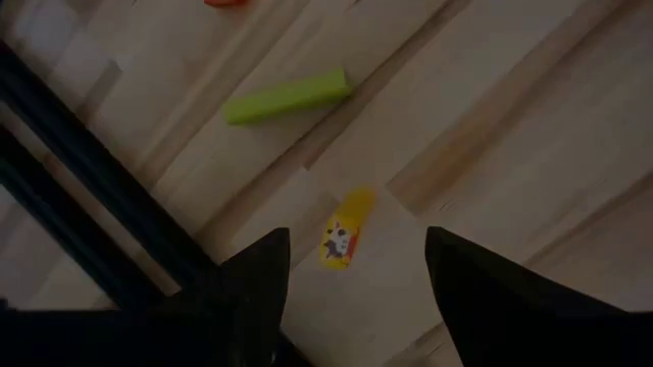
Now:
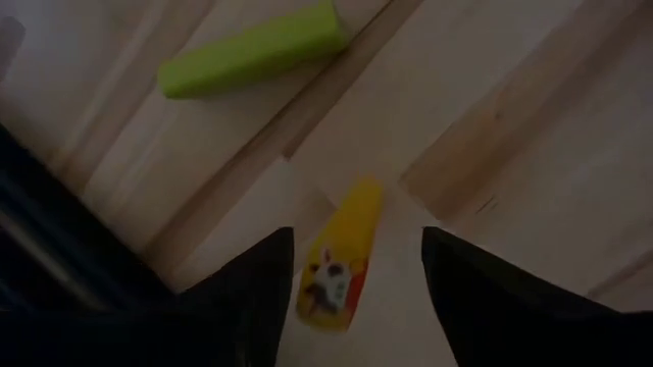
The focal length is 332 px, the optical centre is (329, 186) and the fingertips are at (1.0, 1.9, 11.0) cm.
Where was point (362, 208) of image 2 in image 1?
[358, 202]
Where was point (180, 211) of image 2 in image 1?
[226, 204]
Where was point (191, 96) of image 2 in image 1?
[243, 124]
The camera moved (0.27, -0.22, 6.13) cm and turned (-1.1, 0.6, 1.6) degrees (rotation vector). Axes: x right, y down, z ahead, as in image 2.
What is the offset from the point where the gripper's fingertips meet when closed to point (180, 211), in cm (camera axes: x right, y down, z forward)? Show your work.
Match in image 1: (226, 204)
Lens distortion: small
Without the rotation = (226, 204) rotated by (1.1, -0.6, -1.6) degrees = (223, 201)
Parallax in x = 223 - 180 = 43 px
Pixels from centre = 223 - 329 = -106 px
Depth = (focal length * move right - pixels from centre * move ahead) / parallax = (332 * 0.27 - (-106) * 6.13) / 43 = (89.64 - (-649.78)) / 43 = 739.42 / 43 = 17.2 cm
Right of the camera = (x - centre x) * depth / focal length = (180 - 329) * 17.2 / 332 = -7.7 cm
Down from the camera = (y - centre y) * depth / focal length = (211 - 186) * 17.2 / 332 = 1.3 cm
Offset = (right, down, depth) - fingertips = (-7.7, 1.3, 17.2) - (1.0, 1.9, 11.0) = (-8.7, -0.6, 6.2) cm
Would the fingertips close on that exact spot? no
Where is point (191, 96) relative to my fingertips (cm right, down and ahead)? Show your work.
Match in image 1: (243, 124)
Lens distortion: small
Without the rotation = (243, 124) rotated by (1.1, -0.6, -1.6) degrees = (237, 120)
Parallax in x = 237 - 191 = 46 px
Pixels from centre = 237 - 329 = -92 px
Depth = (focal length * move right - pixels from centre * move ahead) / parallax = (332 * 0.27 - (-92) * 6.13) / 46 = (89.64 - (-563.96)) / 46 = 653.6 / 46 = 14.2 cm
Right of the camera = (x - centre x) * depth / focal length = (191 - 329) * 14.2 / 332 = -5.9 cm
Down from the camera = (y - centre y) * depth / focal length = (96 - 186) * 14.2 / 332 = -3.8 cm
Offset = (right, down, depth) - fingertips = (-5.9, -3.8, 14.2) - (1.0, 1.9, 11.0) = (-6.9, -5.7, 3.2) cm
Would the fingertips close on that exact spot? no
